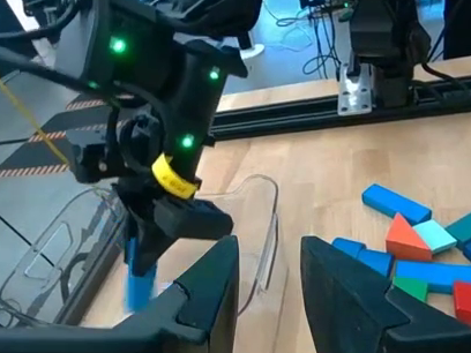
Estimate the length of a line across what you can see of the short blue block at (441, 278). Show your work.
Real span ≈ 2.5 cm
Opposite edges: (441, 292), (443, 264)
Apparent span = √((443 − 441)² + (292 − 264)²) = 28 px
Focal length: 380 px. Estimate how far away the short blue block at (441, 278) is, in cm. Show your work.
Depth = focal length × real span / apparent span = 380 × 2.5 / 28 = 33.9 cm
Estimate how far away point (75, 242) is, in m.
0.448
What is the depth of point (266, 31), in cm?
374.0
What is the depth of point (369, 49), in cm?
49.4
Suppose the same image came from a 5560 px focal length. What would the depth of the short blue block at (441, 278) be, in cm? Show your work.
Depth = focal length × real span / apparent span = 5560 × 2.5 / 28 = 496.4 cm
